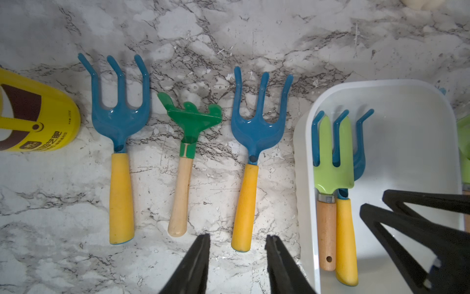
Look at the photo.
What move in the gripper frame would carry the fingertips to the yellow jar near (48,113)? 19.4 cm to the left, 4.2 cm up and 10.4 cm forward
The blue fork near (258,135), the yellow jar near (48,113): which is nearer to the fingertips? the blue fork
